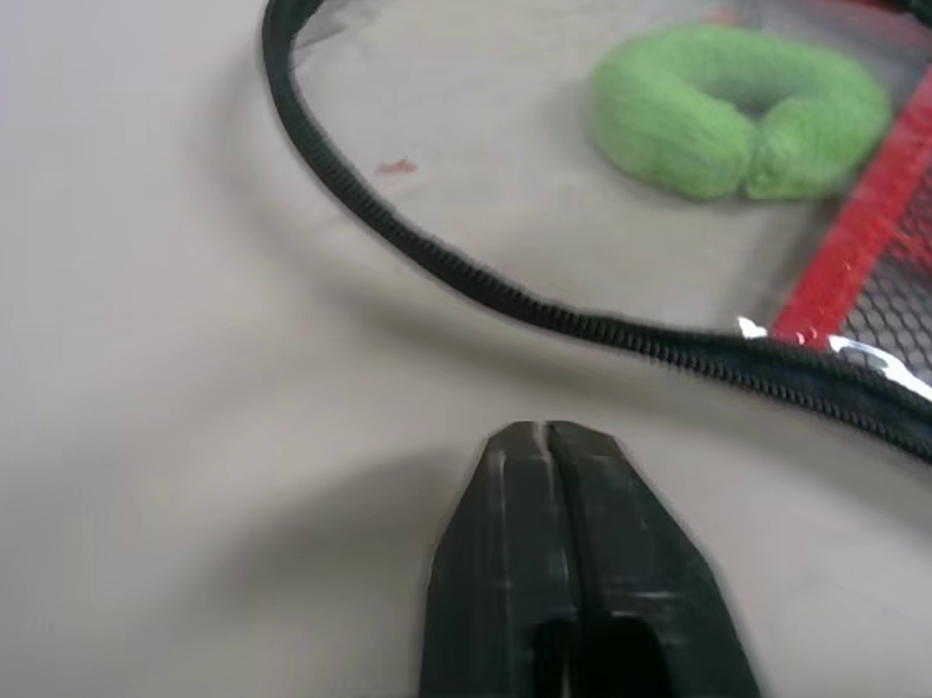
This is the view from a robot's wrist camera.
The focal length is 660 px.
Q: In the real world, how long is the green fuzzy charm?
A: 72 millimeters
